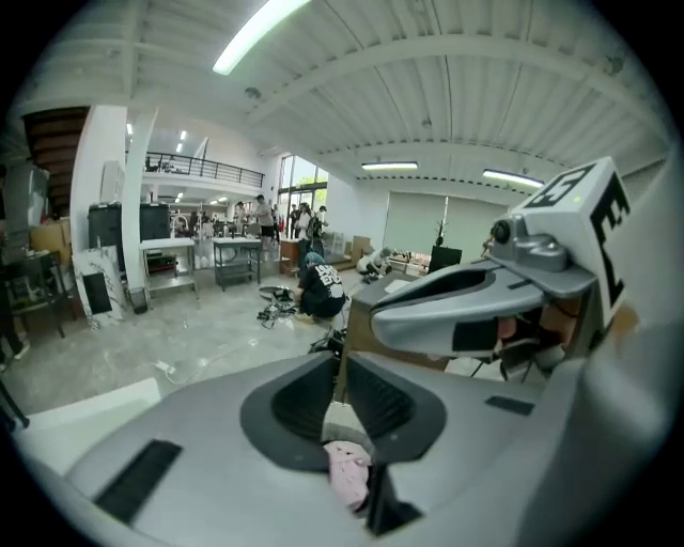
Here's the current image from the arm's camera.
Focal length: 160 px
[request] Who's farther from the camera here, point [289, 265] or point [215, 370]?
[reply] point [289, 265]
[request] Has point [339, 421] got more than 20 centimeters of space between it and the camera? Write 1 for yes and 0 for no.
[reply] 1
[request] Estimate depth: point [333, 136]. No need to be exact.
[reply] 243 centimeters
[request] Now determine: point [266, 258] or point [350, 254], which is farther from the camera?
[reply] point [350, 254]
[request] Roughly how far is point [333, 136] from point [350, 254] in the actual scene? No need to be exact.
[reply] 344 centimeters
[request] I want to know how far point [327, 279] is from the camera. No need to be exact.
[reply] 162 centimeters
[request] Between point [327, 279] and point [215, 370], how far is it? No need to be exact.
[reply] 124 centimeters
